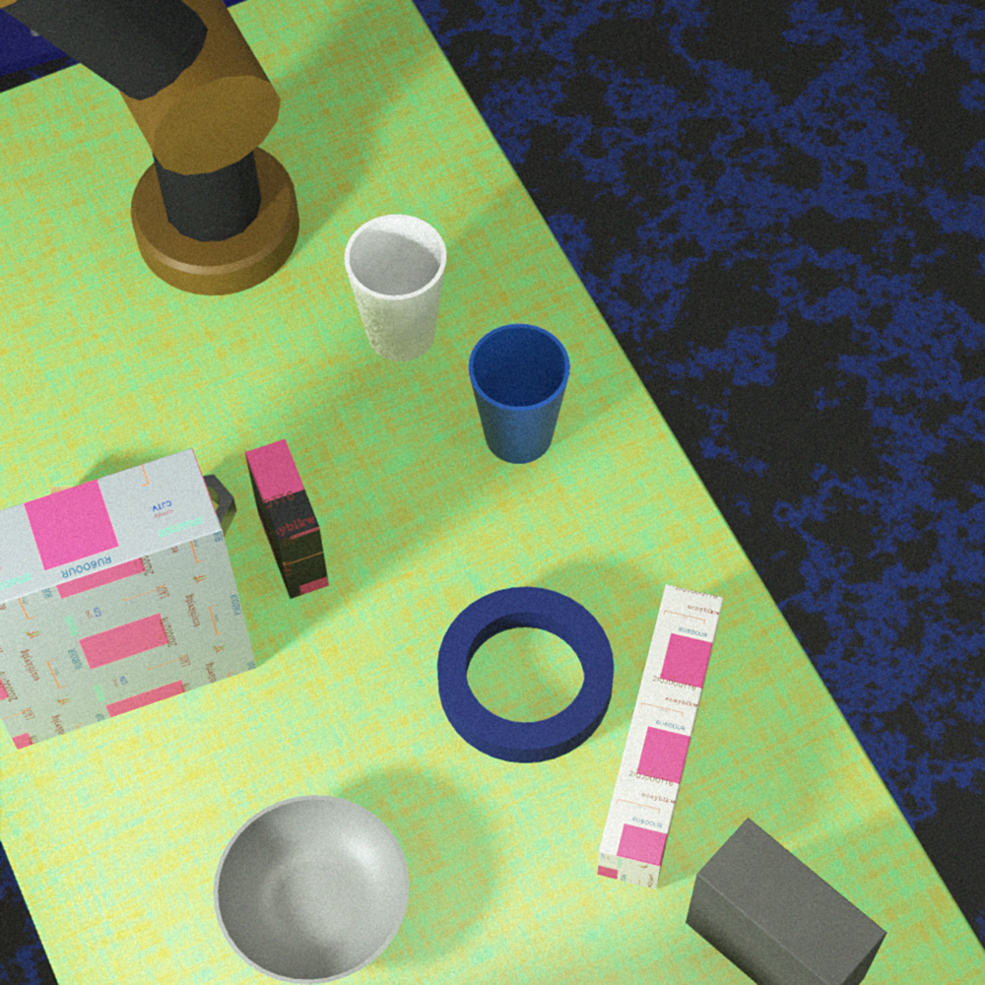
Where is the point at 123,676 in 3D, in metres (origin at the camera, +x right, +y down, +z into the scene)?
(-0.228, 0.114, 1.391)

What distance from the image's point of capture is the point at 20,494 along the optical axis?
1.513 m

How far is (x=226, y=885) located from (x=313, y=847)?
61 mm

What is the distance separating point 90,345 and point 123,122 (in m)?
0.193

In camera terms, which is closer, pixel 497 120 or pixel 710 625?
pixel 710 625

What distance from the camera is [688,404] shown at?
255.3cm

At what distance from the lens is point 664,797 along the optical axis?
1361mm

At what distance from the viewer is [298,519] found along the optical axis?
55.28 inches

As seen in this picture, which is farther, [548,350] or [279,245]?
[279,245]

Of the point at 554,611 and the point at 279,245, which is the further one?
the point at 279,245

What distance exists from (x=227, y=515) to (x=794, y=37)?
5.041ft

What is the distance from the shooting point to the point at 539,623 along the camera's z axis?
57.28 inches

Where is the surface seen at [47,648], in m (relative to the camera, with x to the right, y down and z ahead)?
(-0.262, 0.092, 1.323)

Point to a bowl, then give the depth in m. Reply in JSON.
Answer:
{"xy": [310, 889], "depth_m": 1.378}

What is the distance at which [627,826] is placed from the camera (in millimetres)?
1352

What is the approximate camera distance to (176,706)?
1440mm

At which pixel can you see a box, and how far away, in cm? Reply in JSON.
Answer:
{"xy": [779, 916], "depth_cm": 127.5}

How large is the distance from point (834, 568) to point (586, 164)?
0.603m

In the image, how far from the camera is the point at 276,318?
157.7 cm
